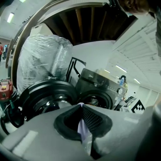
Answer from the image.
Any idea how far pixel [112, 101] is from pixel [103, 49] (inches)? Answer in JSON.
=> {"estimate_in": 66.7}
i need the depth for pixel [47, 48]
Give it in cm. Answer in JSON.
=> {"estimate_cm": 32.2}
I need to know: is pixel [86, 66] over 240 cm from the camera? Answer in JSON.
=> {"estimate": false}
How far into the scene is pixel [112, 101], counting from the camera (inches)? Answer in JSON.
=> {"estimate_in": 18.6}
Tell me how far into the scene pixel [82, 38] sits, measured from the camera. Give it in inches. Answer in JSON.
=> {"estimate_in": 47.4}
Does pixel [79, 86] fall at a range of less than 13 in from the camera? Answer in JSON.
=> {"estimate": false}
